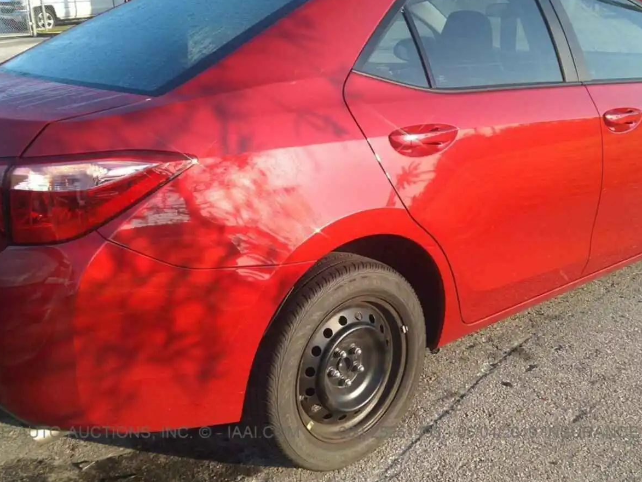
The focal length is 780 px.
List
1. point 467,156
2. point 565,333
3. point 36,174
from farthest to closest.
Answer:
point 565,333 → point 467,156 → point 36,174

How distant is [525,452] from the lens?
2.84 metres

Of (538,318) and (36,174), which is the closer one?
(36,174)

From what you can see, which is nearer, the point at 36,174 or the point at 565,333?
the point at 36,174

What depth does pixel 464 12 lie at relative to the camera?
307 cm

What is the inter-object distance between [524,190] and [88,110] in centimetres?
167

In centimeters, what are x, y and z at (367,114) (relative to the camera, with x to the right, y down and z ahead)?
(15, -41, 255)

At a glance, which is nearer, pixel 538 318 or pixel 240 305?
pixel 240 305

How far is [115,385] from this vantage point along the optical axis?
7.29 feet

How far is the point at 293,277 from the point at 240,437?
872 millimetres

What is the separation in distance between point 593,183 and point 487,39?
773mm

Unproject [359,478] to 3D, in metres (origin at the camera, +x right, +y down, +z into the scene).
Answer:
(0.13, 0.82, 2.71)

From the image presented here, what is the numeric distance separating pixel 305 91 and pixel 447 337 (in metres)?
1.16

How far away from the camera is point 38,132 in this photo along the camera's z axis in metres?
2.13

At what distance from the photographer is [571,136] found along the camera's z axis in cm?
317

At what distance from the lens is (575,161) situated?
3206mm

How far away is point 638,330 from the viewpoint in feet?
12.4

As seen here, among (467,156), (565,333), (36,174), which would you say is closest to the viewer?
(36,174)

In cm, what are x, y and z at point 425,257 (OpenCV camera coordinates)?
(38, 6, 281)

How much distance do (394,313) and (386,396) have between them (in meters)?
0.33

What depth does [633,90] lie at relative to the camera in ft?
11.5

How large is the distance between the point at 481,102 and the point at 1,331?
1.81 metres

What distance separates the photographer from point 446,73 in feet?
9.49
